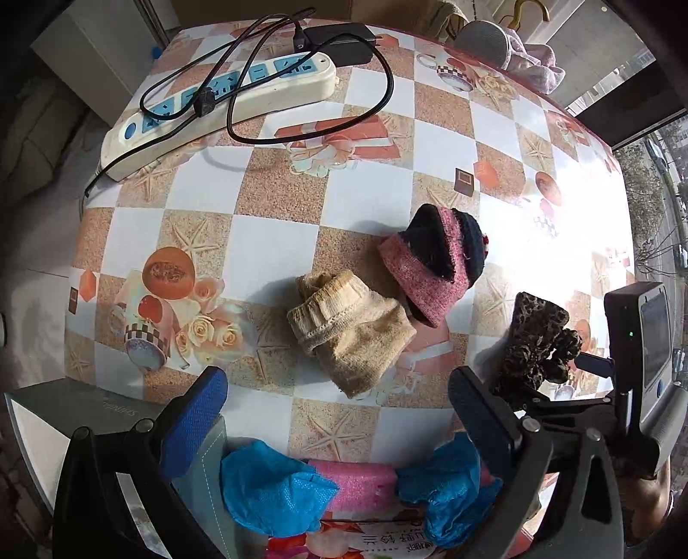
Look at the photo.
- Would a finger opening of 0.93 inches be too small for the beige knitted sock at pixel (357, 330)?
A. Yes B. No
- A. Yes
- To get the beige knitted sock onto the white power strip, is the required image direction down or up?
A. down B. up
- B. up
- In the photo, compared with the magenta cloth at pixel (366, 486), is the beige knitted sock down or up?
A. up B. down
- A. up
